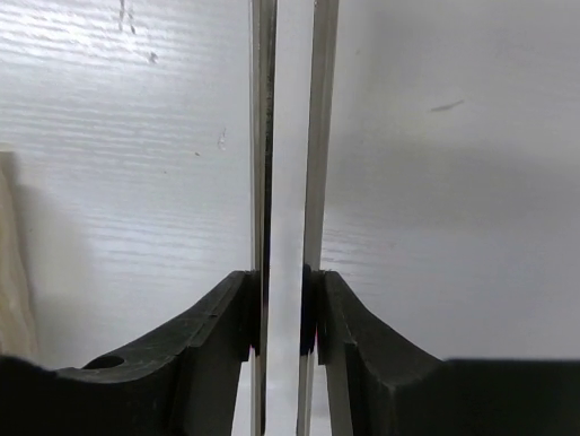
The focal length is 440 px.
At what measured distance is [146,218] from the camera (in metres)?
0.182

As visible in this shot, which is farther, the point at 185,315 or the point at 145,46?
the point at 145,46

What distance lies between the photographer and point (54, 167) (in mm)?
174

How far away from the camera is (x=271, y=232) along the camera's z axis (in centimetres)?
18.3

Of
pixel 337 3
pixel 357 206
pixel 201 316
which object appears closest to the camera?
pixel 201 316

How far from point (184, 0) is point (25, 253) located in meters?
0.121

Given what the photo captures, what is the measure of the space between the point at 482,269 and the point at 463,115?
6.9cm

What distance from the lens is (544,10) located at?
0.156m

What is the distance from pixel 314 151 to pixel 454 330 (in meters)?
0.108

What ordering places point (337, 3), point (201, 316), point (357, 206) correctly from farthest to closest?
point (357, 206) → point (337, 3) → point (201, 316)

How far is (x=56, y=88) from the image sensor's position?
0.538 feet

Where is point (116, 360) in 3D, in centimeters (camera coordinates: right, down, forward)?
(-3.0, 2.4, 7.6)

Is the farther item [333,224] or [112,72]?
[333,224]

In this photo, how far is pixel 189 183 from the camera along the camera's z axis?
17.7 centimetres

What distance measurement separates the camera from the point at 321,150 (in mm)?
172

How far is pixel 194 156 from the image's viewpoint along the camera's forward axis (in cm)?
17.3

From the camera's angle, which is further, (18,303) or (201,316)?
(18,303)

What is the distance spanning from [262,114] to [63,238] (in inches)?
3.85

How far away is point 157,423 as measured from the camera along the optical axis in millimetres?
65

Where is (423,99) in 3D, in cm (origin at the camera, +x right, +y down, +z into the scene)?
(5.1, -4.5, 16.7)

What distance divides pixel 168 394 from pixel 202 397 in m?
0.024

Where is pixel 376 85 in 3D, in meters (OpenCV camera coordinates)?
(0.032, -0.049, 0.165)

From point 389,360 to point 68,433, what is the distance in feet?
0.164
